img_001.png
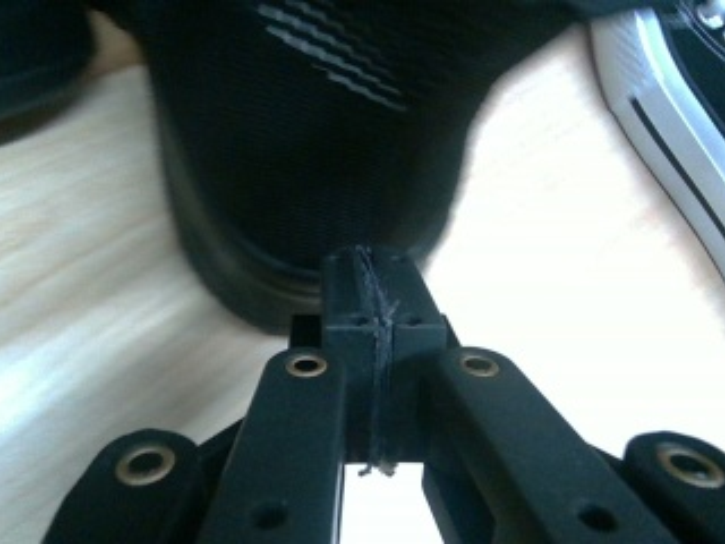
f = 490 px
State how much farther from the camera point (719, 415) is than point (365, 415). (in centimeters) 11.4
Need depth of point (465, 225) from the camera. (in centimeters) 19.8
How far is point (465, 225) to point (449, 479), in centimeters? 13.5
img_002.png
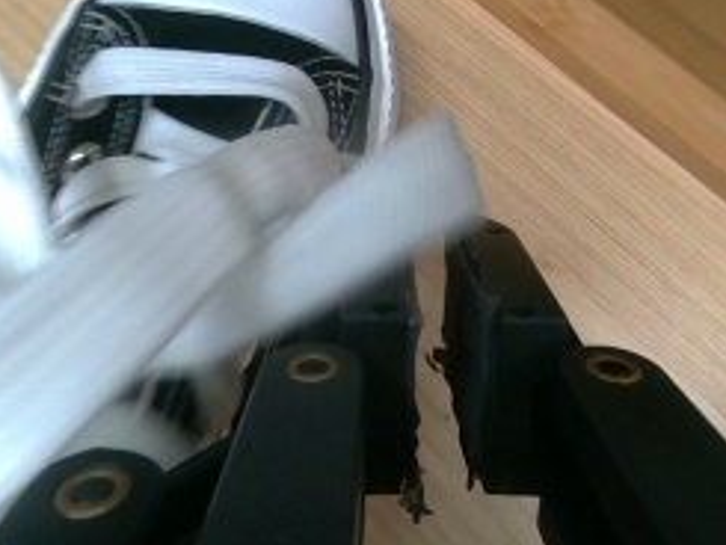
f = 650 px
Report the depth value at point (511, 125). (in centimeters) 19.0
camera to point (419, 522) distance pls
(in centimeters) 15.6
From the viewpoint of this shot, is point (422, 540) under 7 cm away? no
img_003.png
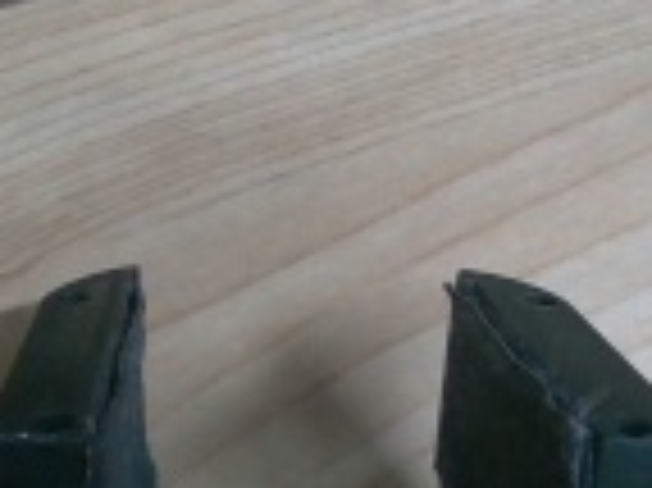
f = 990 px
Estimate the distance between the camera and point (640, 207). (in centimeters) 14.1
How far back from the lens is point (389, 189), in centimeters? 13.2
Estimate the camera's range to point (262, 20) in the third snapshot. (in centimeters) 13.9
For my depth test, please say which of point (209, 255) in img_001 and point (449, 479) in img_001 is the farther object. point (209, 255) in img_001
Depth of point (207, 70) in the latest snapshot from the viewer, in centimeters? 13.3
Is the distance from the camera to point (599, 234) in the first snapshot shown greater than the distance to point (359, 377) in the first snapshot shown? yes
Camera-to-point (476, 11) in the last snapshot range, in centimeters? 15.0
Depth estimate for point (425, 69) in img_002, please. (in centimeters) 19.2
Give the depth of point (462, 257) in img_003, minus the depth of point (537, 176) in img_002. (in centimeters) -5.5
